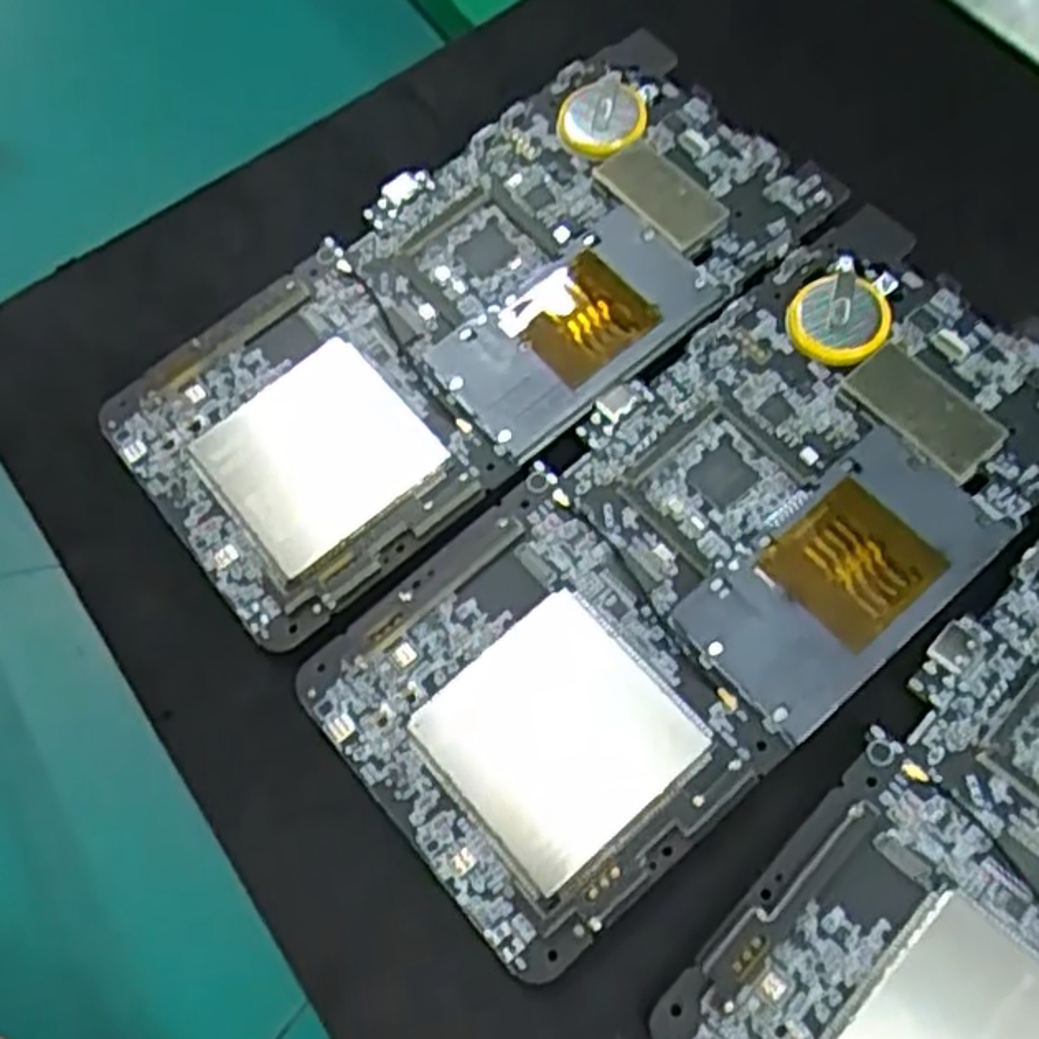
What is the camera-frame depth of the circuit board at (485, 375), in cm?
22.0
